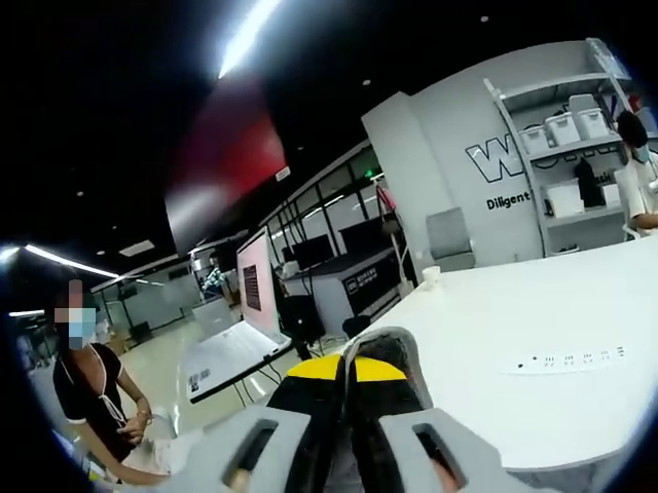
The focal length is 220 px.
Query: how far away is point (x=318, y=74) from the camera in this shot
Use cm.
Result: 158.5cm
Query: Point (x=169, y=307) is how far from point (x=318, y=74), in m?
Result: 5.554m
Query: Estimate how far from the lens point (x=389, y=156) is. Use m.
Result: 2.423m
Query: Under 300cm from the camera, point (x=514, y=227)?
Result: Yes
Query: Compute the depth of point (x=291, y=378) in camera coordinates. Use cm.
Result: 8.0cm
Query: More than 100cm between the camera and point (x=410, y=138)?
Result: Yes
